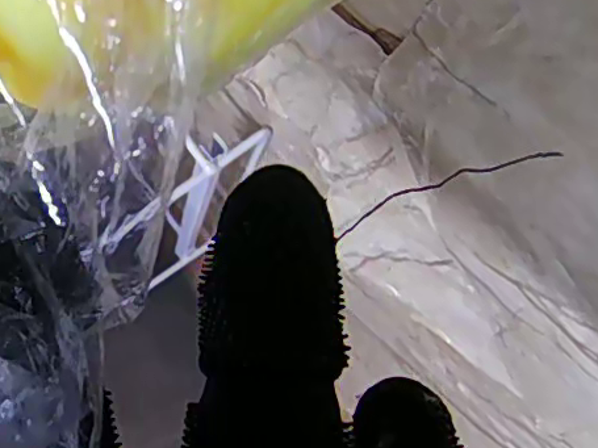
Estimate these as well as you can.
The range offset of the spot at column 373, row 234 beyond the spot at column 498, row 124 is three inches.
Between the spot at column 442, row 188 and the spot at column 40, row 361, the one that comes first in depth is the spot at column 40, row 361.
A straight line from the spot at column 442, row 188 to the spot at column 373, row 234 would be two inches long.
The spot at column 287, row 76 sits ten inches from the camera.
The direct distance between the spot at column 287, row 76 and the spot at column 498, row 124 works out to four inches.
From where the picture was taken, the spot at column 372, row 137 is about nine inches away.
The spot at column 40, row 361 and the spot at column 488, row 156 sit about five inches from each other.
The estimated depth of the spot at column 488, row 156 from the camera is eight inches.
